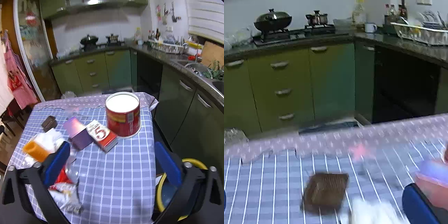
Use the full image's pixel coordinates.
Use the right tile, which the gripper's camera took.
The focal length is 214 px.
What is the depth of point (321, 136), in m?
0.477
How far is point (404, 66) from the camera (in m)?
1.176
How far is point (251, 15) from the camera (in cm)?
175.7
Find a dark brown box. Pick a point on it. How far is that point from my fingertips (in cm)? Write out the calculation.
Where the fingertips would meet: pixel (312, 183), depth ≈ 13.1 cm
Dark brown box: pixel (326, 192), depth ≈ 34.5 cm
Forward = object depth - fingertip depth = 34.5 - 13.1 = 21.4 cm
Right of the fingertips ≈ 2.3 cm
Down from the fingertips ≈ 7.5 cm
Straight-line distance = sqrt(forward^2 + right^2 + down^2) = sqrt(21.4^2 + 2.3^2 + 7.5^2) = 22.8 cm
